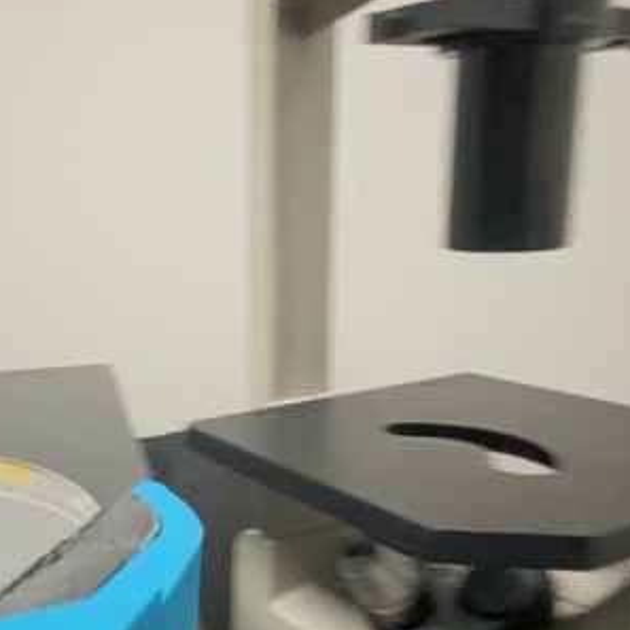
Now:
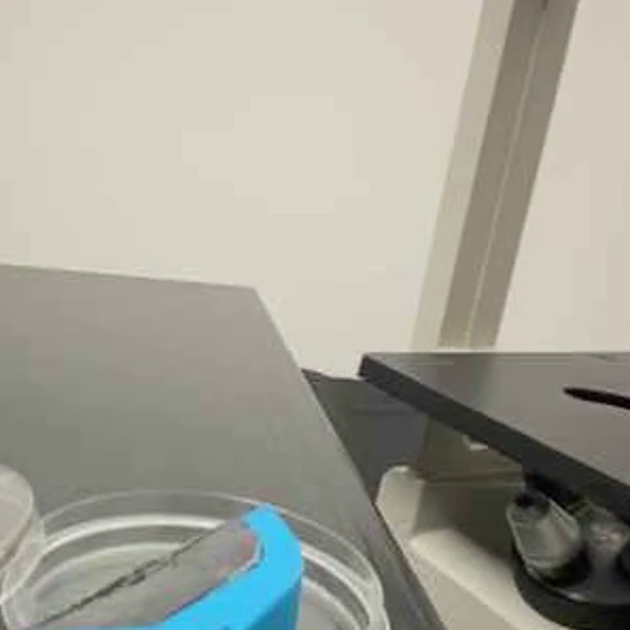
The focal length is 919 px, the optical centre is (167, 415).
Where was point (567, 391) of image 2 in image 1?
[388, 429]
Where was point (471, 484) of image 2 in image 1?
[325, 534]
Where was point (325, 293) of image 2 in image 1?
[205, 348]
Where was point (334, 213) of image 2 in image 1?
[198, 269]
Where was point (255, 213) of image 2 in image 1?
[122, 280]
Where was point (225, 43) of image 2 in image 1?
[62, 122]
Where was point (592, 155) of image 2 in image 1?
[431, 178]
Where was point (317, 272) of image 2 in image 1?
[193, 329]
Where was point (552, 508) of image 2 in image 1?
[381, 552]
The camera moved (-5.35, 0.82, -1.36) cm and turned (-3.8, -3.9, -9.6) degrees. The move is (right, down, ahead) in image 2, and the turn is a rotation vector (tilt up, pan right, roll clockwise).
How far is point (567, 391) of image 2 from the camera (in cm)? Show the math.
Match in image 1: (388, 429)
Lens distortion: small
Corrected for the turn = (388, 429) rotated by (3.8, 3.9, 9.6) degrees = (455, 411)
Disparity in x = 455 - 567 = -112 px
Pixels from centre = 455 - 167 = 288 px
Depth = (focal length · move right - pixels from centre · move ahead) / disparity = (919 · (-5.35) - 288 · (-1.36)) / (-112) = (-4916.65 - (-391.68)) / (-112) = -4524.97 / (-112) = 40.4 cm
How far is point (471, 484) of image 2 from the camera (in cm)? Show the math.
Match in image 1: (325, 534)
Lens distortion: small
Corrected for the turn = (325, 534) rotated by (3.8, 3.9, 9.6) degrees = (371, 504)
Disparity in x = 371 - 471 = -100 px
Pixels from centre = 371 - 167 = 204 px
Depth = (focal length · move right - pixels from centre · move ahead) / disparity = (919 · (-5.35) - 204 · (-1.36)) / (-100) = (-4916.65 - (-277.44)) / (-100) = -4639.21 / (-100) = 46.4 cm
